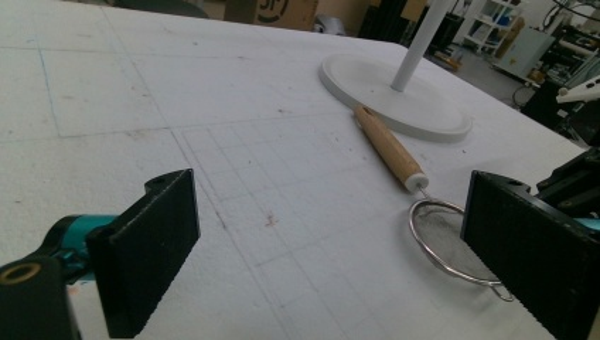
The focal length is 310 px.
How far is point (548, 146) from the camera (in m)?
0.458
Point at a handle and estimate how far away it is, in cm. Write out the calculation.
Pixel: (398, 159)
Edge pixels: (381, 155), (398, 140)
Apparent size = sqrt((398 - 381)**2 + (155 - 140)**2) = 23 px
Physical size ~ 2.0 cm
Distance from the camera = focal length * physical size / apparent size = 310 * 2.0 / 23 = 27.0 cm
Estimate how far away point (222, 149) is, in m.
0.216
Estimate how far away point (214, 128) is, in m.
0.233
